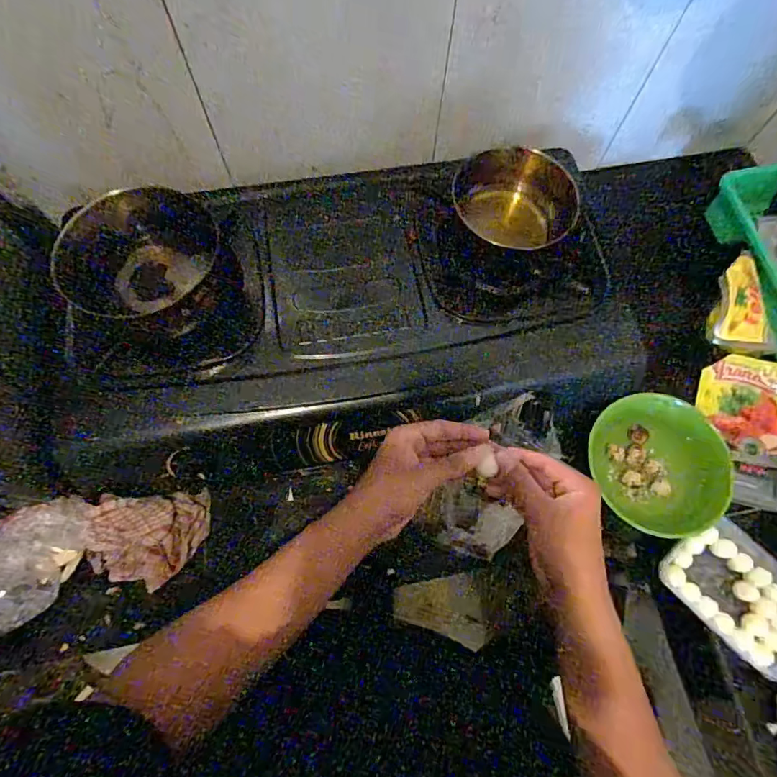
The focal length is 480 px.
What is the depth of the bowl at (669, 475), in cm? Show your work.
Edges: (662, 394), (663, 538)
Physical span ≈ 18.3 cm
Apparent span = sqrt((663 - 662)^2 + (538 - 394)^2) = 144 px
Depth = focal length * physical span / apparent span = 480 * 18.3 / 144 = 61.0 cm
